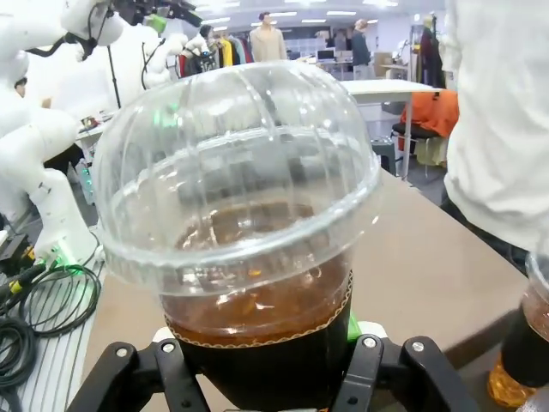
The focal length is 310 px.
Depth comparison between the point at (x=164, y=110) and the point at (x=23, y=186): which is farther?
the point at (x=23, y=186)

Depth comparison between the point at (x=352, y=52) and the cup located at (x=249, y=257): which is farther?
the point at (x=352, y=52)

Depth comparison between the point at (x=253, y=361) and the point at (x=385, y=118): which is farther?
the point at (x=385, y=118)

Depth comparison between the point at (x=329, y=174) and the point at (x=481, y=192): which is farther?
the point at (x=481, y=192)

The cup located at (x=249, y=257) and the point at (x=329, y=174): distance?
approx. 3.0 cm

